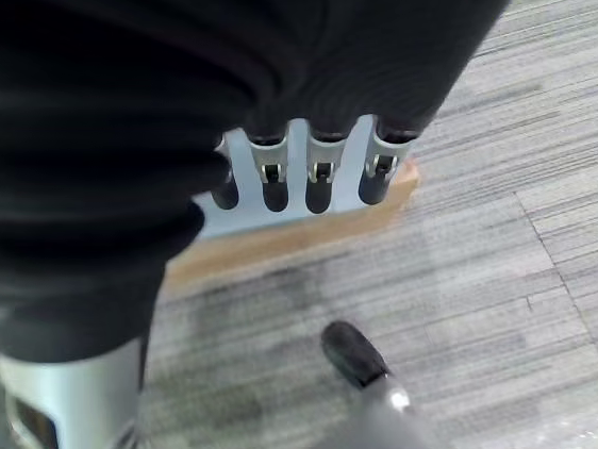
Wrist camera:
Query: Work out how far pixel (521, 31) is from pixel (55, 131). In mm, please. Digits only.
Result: 858
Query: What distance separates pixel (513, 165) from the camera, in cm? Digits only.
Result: 62.2
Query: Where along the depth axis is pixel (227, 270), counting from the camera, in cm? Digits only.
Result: 59.3
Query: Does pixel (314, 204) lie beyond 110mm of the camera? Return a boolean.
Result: true
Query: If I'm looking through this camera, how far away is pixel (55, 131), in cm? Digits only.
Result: 6.9
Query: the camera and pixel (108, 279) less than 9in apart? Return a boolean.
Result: true
